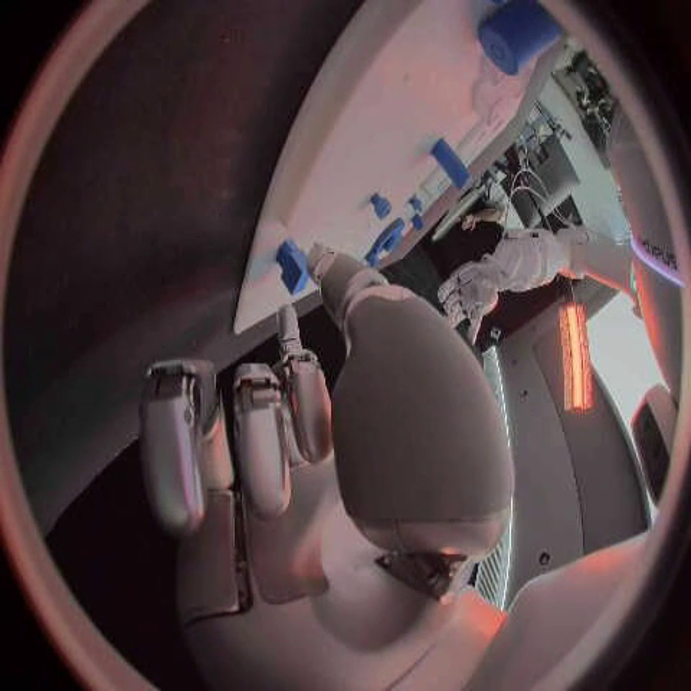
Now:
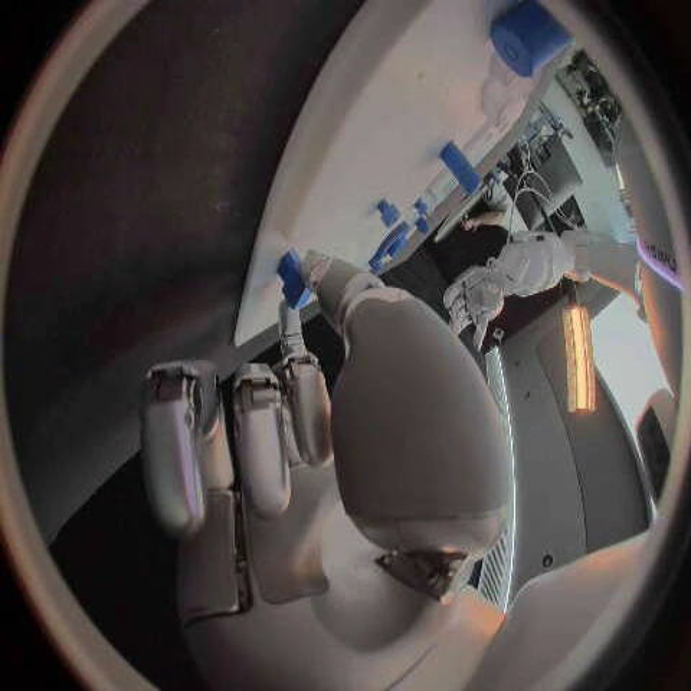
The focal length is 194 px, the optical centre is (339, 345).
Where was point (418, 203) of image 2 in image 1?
[412, 199]
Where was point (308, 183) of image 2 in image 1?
[306, 176]
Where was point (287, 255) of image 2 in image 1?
[284, 243]
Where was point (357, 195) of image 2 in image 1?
[352, 188]
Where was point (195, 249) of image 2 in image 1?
[199, 235]
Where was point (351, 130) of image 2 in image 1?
[345, 127]
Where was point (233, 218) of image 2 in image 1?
[236, 207]
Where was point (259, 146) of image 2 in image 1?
[261, 141]
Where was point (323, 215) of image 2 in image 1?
[319, 206]
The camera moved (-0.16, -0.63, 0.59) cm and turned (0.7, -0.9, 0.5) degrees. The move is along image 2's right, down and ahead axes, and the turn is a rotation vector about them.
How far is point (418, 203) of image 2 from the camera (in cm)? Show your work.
Match in image 1: (412, 199)
Lens distortion: too large to triangulate
Depth ≈ 21.9 cm
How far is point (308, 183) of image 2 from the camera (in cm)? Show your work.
Match in image 1: (306, 176)
Lens distortion: too large to triangulate
Depth ≈ 6.8 cm
